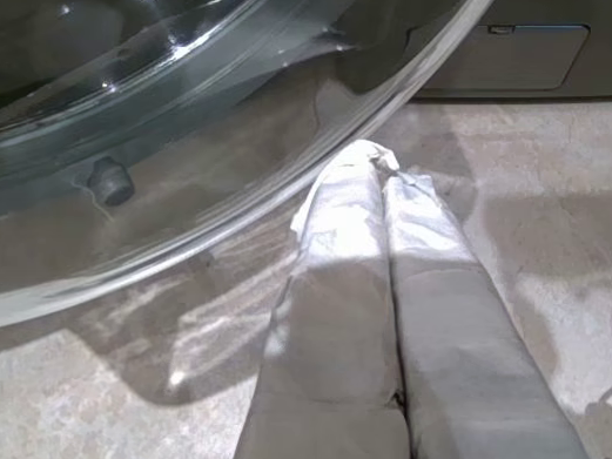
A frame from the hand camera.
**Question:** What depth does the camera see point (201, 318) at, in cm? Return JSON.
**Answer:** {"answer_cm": 73}

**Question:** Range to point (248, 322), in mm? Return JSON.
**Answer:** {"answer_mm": 727}

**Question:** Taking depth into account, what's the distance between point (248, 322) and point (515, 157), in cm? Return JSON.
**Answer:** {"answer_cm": 32}

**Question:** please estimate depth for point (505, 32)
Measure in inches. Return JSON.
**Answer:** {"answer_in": 27}

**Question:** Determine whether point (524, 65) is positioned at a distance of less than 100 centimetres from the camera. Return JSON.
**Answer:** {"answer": true}

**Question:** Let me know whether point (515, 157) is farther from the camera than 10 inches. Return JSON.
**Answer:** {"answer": true}

